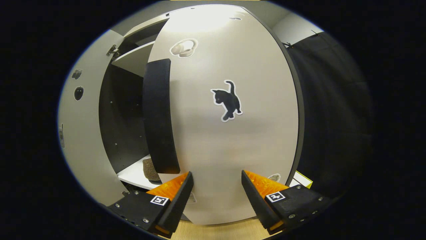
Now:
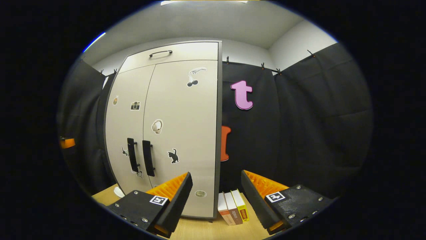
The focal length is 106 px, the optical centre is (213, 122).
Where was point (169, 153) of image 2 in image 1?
[219, 94]
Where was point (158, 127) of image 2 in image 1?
[188, 48]
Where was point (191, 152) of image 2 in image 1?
[266, 89]
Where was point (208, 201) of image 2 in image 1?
hidden
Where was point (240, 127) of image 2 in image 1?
hidden
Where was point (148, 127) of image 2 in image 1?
[163, 53]
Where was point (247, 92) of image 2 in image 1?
hidden
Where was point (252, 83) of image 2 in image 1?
hidden
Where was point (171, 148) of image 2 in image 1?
[223, 83]
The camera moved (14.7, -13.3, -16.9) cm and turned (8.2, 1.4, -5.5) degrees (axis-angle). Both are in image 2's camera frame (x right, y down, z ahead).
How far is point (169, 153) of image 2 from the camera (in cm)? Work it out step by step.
In image 1: (219, 94)
Lens distortion: too large to triangulate
Estimated depth ≈ 30.6 cm
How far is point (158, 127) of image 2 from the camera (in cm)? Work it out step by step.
In image 1: (188, 48)
Lens distortion: too large to triangulate
Estimated depth ≈ 30.9 cm
